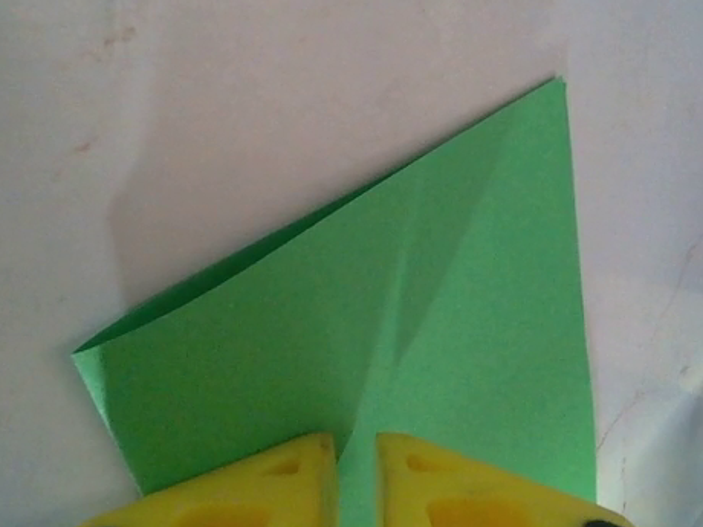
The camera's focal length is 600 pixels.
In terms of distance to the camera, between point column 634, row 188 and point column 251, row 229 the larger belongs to point column 634, row 188.
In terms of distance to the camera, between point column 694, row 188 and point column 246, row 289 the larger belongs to point column 694, row 188.
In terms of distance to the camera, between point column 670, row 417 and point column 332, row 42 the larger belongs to point column 670, row 417.
